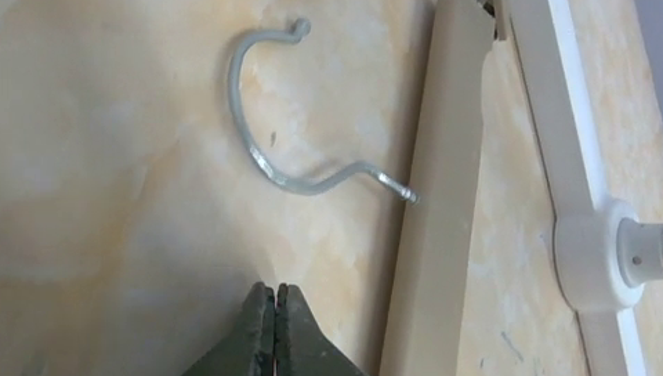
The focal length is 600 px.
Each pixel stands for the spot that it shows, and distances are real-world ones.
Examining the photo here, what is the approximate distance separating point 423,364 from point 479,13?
0.461 feet

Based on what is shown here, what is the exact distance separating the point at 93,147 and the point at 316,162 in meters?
0.073

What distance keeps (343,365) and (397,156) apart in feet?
0.418

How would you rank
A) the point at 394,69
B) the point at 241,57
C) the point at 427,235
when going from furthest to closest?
the point at 394,69 → the point at 427,235 → the point at 241,57

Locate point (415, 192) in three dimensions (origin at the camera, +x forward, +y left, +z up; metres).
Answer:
(0.201, -0.027, -0.002)

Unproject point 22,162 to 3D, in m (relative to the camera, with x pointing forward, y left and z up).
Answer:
(0.109, 0.059, 0.005)

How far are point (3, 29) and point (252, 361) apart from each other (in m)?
0.078

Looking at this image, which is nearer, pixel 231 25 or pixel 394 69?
pixel 231 25

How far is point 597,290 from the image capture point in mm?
306

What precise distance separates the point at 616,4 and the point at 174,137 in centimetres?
42.8

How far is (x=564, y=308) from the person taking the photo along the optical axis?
314mm

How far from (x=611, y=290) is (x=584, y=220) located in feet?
0.120

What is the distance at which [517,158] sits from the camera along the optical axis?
0.294 meters

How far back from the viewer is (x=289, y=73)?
174 millimetres

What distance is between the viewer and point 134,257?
0.125 m

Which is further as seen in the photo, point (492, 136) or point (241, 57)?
point (492, 136)

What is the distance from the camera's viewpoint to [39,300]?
107mm

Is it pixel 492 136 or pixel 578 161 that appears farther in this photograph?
pixel 578 161

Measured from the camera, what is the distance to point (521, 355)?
26.8cm

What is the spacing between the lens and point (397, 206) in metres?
0.208

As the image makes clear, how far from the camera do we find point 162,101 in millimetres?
137

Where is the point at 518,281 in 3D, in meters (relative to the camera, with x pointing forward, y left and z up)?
(0.277, -0.084, -0.043)

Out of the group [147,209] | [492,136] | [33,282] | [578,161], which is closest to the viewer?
[33,282]
